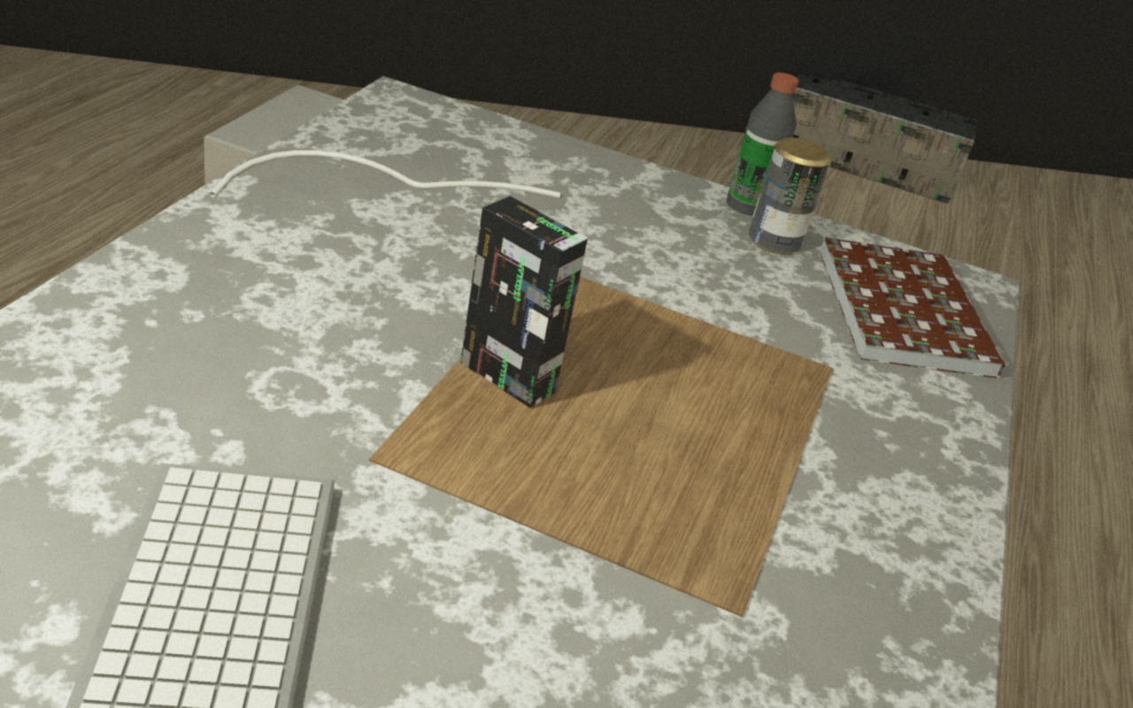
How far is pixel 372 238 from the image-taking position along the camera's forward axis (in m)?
1.171

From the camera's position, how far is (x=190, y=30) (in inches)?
123.73

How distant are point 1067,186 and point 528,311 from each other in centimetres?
320.2

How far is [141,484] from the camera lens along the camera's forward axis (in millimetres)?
829

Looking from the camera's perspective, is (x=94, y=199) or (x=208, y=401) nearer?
(x=208, y=401)

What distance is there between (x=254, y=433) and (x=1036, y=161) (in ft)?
11.189

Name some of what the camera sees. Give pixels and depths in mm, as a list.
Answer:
- book [908,309]: 1205 mm
- can [789,196]: 1251 mm

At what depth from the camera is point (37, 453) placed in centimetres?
83.7

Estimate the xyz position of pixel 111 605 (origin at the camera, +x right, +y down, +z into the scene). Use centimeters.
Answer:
(-29.6, 16.4, 71.9)

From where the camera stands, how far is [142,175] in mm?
2663

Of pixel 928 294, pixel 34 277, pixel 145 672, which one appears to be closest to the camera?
pixel 145 672

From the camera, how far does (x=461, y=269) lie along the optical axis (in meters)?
1.152

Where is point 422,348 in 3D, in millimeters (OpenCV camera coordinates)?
(-134, -5, 1029)

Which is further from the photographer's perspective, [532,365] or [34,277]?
[34,277]

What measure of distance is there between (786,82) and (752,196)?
0.143 meters

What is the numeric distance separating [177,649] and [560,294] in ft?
1.324

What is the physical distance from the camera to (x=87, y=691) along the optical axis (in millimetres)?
663

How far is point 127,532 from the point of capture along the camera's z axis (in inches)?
31.09
